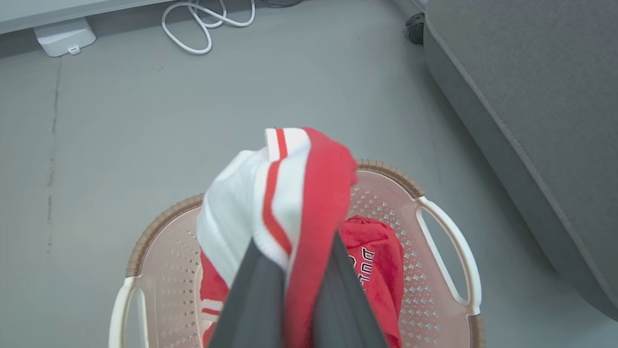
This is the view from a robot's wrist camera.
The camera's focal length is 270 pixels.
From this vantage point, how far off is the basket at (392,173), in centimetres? 28.6 cm
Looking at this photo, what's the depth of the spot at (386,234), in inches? 11.5 in
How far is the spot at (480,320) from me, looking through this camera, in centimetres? 23.5 cm
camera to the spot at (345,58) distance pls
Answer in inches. 22.0 in
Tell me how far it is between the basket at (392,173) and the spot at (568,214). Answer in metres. 0.229 m
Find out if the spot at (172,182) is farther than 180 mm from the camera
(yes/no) yes
